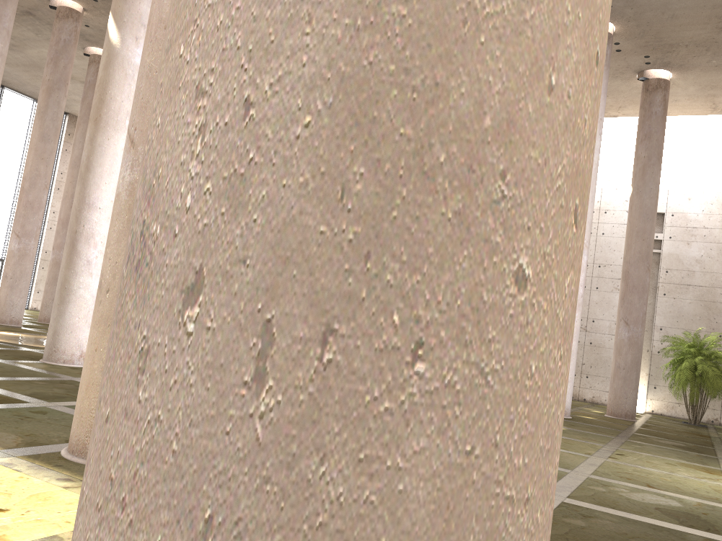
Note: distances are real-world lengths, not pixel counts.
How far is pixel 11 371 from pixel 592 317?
20138 mm

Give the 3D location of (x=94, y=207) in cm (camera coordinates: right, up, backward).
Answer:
(-497, 119, -1196)

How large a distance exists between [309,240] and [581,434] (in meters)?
13.3

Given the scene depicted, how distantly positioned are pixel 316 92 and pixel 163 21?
218 inches

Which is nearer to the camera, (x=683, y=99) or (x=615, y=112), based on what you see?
(x=683, y=99)

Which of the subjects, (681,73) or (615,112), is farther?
(615,112)

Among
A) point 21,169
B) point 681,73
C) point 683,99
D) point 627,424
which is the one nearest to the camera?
point 627,424

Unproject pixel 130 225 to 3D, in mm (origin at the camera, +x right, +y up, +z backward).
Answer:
(-369, 73, -1027)

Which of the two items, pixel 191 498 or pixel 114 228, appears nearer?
pixel 191 498

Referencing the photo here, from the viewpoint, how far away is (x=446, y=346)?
808mm

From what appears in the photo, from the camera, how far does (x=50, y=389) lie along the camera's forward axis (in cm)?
879

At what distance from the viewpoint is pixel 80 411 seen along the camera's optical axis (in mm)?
5433

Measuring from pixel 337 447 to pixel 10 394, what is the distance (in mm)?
8492

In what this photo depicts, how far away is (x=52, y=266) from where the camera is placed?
77.0ft

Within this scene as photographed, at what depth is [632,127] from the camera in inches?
976

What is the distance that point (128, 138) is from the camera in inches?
225

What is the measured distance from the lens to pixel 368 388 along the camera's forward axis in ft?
2.56

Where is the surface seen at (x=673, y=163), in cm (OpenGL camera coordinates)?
(1162, 400, -2376)

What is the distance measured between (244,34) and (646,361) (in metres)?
25.1

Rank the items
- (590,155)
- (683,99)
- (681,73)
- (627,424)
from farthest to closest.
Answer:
(683,99) > (681,73) > (627,424) > (590,155)

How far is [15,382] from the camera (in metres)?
8.91

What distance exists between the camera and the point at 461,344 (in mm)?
818

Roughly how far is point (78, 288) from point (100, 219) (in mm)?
1351
